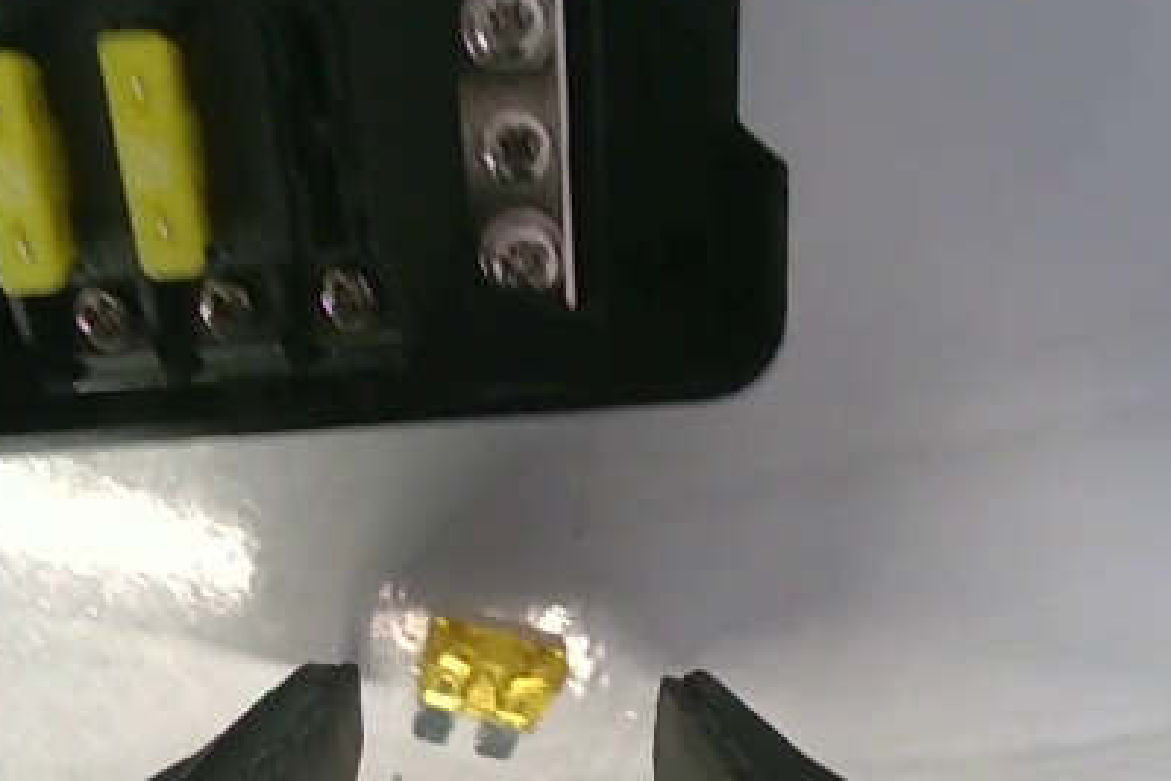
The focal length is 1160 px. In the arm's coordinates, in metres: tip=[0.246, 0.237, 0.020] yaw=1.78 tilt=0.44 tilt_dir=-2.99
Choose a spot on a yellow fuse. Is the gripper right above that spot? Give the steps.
Yellow fuse: at (7, 133)
Going straight down, the gripper lands at: (484, 677)
Gap right in the picture ≈ -0.037 m
Gap up in the picture ≈ 0.070 m
Picture right, in the arm's axes = (cos(yaw), sin(yaw)) = (cos(1.78), sin(1.78)) = (-0.208, 0.978)
Picture up, in the arm's axes = (-sin(yaw), cos(yaw)) = (-0.978, -0.208)
Move = gap right × picture right + gap up × picture up = -0.037 × (-0.208, 0.978) + 0.070 × (-0.978, -0.208) = (-0.061, -0.051) m
New position = tip + move = (0.246, 0.237) + (-0.061, -0.051) = (0.185, 0.186) m
Length of the move = √((-0.061)² + (-0.051)²) = 0.080 m
Lined up (within 0.02 m)? 0.080 ≥ 0.02, so no
